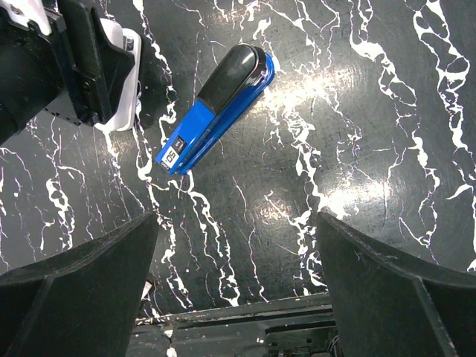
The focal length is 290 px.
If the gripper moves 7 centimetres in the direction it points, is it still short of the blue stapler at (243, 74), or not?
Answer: yes
